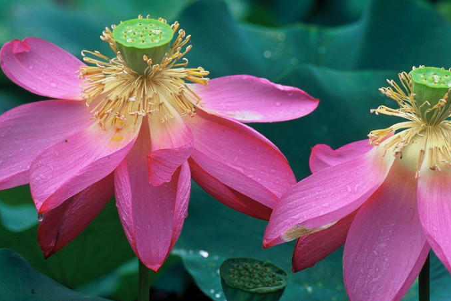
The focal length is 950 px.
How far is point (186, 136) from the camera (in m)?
0.52
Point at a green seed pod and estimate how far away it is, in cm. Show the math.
Pixel: (142, 42)
Endpoints: (117, 48), (173, 34)
Size in pixels = √((173 − 117)² + (48 − 34)²) = 58 px
Real size ≈ 3.3 cm
Distance = focal length × real size / size in pixels = 950 × 3.3 / 58 = 54.1 cm
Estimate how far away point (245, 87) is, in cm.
57.3
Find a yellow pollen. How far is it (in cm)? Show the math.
Pixel: (138, 89)
Endpoints: (82, 90), (208, 74)
Size in pixels = √((208 − 82)² + (90 − 74)²) = 127 px
Real size ≈ 7.3 cm
Distance = focal length × real size / size in pixels = 950 × 7.3 / 127 = 54.6 cm
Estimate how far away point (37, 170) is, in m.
0.49
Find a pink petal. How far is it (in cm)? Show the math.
Pixel: (150, 204)
Endpoints: (143, 122), (157, 269)
Size in pixels = √((157 − 143)² + (269 − 122)²) = 148 px
Real size ≈ 7.7 cm
Distance = focal length × real size / size in pixels = 950 × 7.7 / 148 = 49.4 cm
